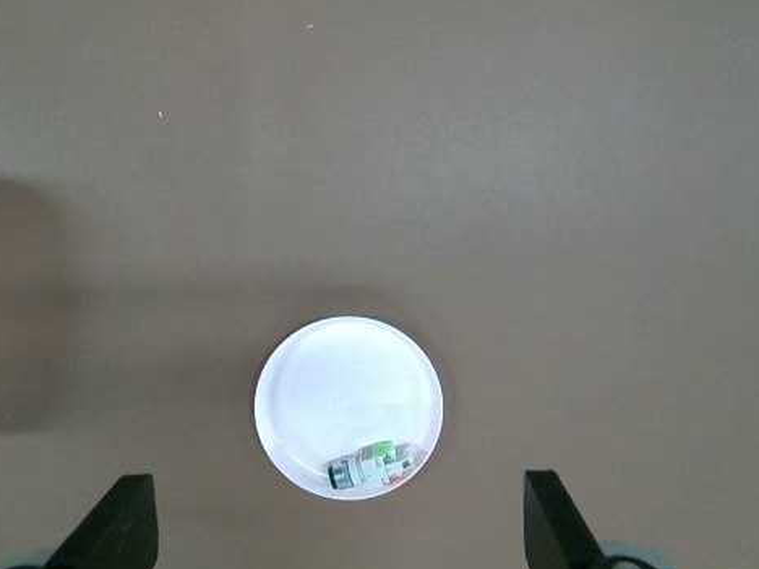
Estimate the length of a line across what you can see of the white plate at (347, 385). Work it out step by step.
Real span ≈ 18.4 cm
Opposite edges: (255, 407), (441, 407)
Apparent span = 441 - 255 = 186 px
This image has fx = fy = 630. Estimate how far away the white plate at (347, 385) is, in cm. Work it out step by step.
Depth = focal length * real span / apparent span = 630 * 18.4 / 186 = 62.3 cm
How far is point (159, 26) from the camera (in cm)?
60.0
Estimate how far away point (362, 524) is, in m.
0.639
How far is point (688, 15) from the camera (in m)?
0.602
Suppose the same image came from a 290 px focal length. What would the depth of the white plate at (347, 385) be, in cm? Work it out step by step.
Depth = focal length * real span / apparent span = 290 * 18.4 / 186 = 28.7 cm
